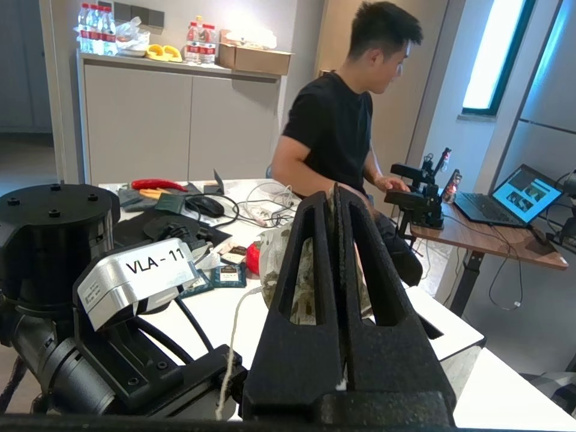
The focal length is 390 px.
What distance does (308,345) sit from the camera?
7.5cm

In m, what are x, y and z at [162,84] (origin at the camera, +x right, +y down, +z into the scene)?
(-0.677, -0.705, 2.081)

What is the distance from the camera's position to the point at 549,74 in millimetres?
1599

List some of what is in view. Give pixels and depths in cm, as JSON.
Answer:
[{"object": "pale tea bag", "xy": [234, 257], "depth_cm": 91.2}]

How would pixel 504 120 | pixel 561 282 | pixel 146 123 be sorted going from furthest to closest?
pixel 146 123 > pixel 504 120 > pixel 561 282

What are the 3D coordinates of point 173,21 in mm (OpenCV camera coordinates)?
(-634, -1072, 2129)

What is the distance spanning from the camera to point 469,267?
147.8 centimetres

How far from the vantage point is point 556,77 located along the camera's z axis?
1.573 meters

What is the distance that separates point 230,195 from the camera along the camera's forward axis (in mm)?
1264

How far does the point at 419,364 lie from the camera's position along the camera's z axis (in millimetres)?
72

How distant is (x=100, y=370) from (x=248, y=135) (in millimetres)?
2296

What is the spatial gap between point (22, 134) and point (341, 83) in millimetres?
3488

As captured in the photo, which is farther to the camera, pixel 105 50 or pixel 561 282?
pixel 105 50

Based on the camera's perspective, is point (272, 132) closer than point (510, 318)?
No

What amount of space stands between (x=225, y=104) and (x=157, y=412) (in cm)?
223.7

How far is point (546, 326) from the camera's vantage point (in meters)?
1.528

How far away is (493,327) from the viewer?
5.681 ft

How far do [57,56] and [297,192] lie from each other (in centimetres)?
151.4
